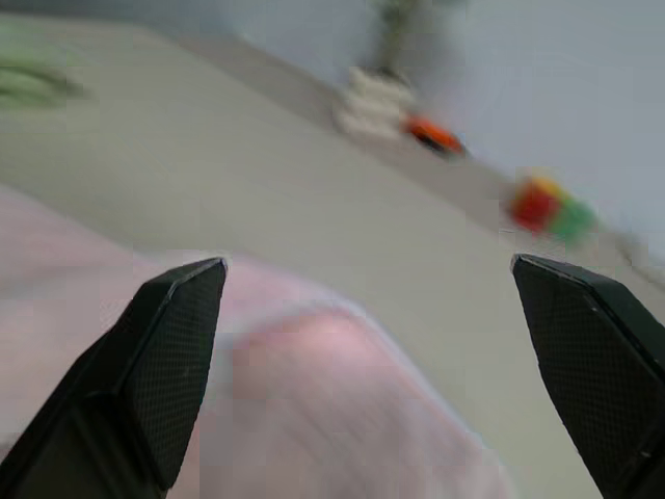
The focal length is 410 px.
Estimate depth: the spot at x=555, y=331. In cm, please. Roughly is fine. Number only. 8
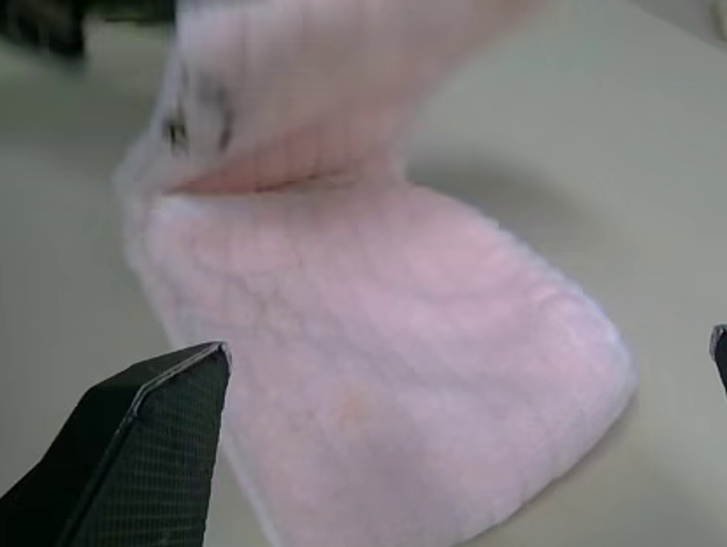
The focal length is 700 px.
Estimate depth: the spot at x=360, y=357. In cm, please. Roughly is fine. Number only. 23
